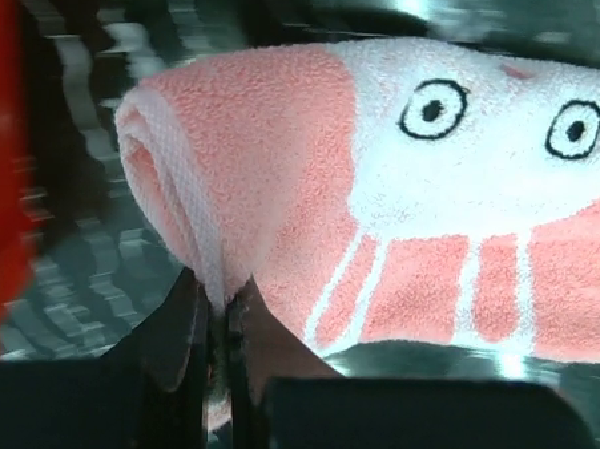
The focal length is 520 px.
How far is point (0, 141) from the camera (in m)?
0.20
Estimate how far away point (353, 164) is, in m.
0.18
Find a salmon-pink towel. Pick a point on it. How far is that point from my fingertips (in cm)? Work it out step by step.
Where the fingertips would meet: pixel (222, 278), depth ≈ 14.9 cm
Salmon-pink towel: pixel (406, 189), depth ≈ 18.8 cm
Ahead = object depth − fingertip depth = 18.8 − 14.9 = 3.9 cm
Right of the fingertips ≈ 6.6 cm
Down from the fingertips ≈ -2.7 cm
Straight-line distance = √(ahead² + right² + down²) = √(3.9² + 6.6² + (-2.7)²) = 8.1 cm
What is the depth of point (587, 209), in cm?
19.4
